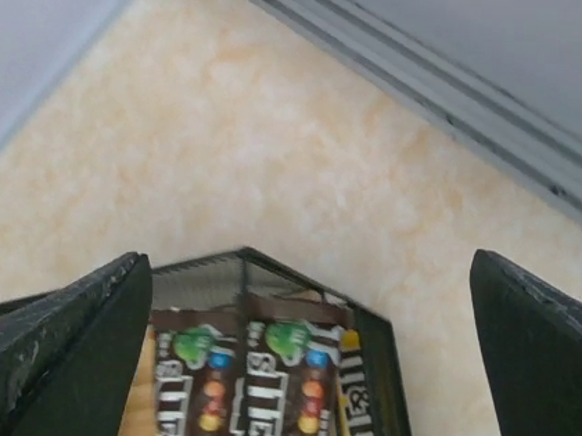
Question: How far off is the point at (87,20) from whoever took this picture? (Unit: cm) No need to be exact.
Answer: 70cm.

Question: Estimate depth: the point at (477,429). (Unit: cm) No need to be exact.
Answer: 43cm.

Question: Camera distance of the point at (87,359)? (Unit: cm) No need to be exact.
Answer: 11cm.

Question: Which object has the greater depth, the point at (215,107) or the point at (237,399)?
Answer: The point at (215,107).

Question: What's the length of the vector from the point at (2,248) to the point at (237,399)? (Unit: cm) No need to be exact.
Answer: 45cm.

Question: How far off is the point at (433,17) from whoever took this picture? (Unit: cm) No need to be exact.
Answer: 47cm.

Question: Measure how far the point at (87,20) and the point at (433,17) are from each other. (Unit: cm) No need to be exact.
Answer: 43cm.

